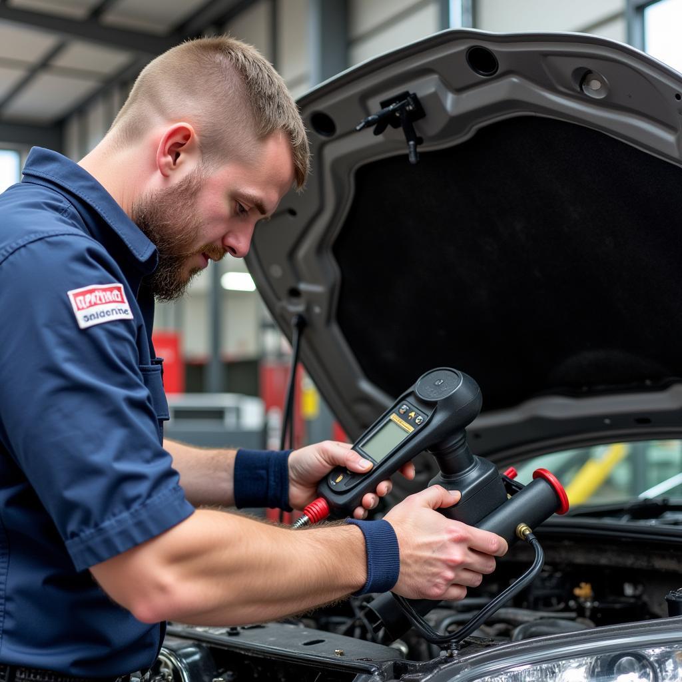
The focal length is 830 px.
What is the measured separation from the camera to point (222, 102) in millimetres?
1370

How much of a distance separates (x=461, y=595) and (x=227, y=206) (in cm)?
75

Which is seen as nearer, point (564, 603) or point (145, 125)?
point (145, 125)

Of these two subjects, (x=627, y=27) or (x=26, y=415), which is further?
(x=627, y=27)

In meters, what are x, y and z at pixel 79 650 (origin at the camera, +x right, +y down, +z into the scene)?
(-0.37, 0.43, 1.16)

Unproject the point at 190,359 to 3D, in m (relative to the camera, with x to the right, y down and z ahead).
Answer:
(-2.58, 0.32, 14.18)

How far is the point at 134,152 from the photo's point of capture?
1359 mm

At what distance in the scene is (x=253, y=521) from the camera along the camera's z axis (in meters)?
1.20

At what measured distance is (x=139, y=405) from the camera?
3.57 feet

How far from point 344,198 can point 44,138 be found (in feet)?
41.1

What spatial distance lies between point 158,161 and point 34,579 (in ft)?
2.15

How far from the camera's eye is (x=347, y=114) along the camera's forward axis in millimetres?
1825

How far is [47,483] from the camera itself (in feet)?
3.36

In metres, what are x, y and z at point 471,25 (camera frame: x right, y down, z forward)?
(0.94, -2.27, 5.98)

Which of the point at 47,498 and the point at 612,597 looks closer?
the point at 47,498

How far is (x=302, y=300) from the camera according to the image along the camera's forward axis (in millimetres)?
2238

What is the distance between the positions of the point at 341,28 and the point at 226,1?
2.33 meters

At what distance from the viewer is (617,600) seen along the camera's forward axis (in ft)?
6.29

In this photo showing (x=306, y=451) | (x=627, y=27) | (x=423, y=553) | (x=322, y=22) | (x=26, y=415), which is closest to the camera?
(x=26, y=415)

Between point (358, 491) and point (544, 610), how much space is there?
0.75 meters

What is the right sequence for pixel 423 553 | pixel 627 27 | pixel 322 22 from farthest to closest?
pixel 322 22 → pixel 627 27 → pixel 423 553

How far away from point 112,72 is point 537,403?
10149mm

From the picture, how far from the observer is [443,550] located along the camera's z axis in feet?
4.31
